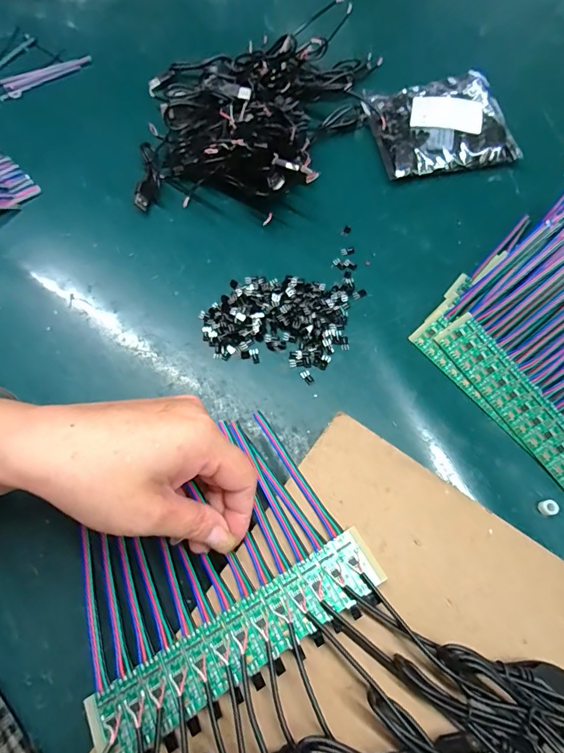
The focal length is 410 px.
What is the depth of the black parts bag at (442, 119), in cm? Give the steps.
Endpoints: (374, 141), (503, 114)
Physical size ≈ 13.9 cm
Size in the image = √((503 − 374)² + (141 − 114)²) = 132 px
Distance from the camera = focal length × physical size / size in the image = 410 × 13.9 / 132 = 43.2 cm
